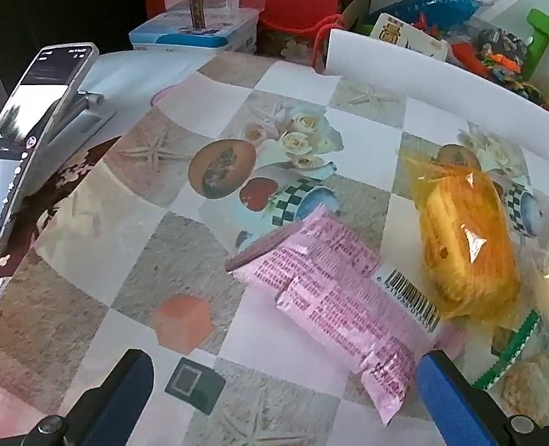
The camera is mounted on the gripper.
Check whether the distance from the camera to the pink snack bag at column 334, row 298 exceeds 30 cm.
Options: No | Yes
No

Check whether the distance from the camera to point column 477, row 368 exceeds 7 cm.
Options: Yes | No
Yes

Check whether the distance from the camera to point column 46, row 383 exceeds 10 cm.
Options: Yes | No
Yes

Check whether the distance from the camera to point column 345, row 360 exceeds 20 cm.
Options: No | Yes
No

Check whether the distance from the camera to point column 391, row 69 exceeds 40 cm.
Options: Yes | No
No

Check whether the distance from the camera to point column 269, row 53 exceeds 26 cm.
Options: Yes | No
Yes

